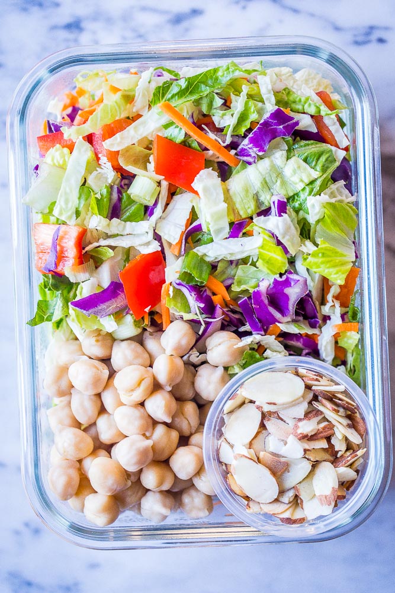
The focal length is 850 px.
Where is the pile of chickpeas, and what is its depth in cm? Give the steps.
Pixel: (134, 421)
Edges: (95, 524), (173, 321)
Size in the image = sqrt((173 - 95)^2 + (524 - 321)^2) = 217 px
True size ≈ 7.7 cm
Distance = focal length * true size / size in the image = 850 * 7.7 / 217 = 30.2 cm
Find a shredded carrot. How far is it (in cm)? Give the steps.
Pixel: (198, 134)
Edges: (160, 104), (237, 165)
Size in the image = sqrt((237 - 160)^2 + (165 - 104)^2) = 98 px
True size ≈ 3.4 cm
Distance = focal length * true size / size in the image = 850 * 3.4 / 98 = 29.5 cm
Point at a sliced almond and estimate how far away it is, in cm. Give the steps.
Pixel: (273, 388)
Edges: (241, 389), (304, 388)
Size in the image = sqrt((304 - 241)^2 + (389 - 388)^2) = 63 px
True size ≈ 2.2 cm
Distance = focal length * true size / size in the image = 850 * 2.2 / 63 = 29.7 cm
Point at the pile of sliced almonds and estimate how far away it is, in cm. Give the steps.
Pixel: (292, 445)
Edges: (287, 371), (296, 523)
Size in the image = sqrt((296 - 287)^2 + (523 - 371)^2) = 152 px
True size ≈ 5.2 cm
Distance = focal length * true size / size in the image = 850 * 5.2 / 152 = 29.1 cm
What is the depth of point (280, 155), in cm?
29.6
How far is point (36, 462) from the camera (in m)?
0.314
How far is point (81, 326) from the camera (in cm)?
30.6
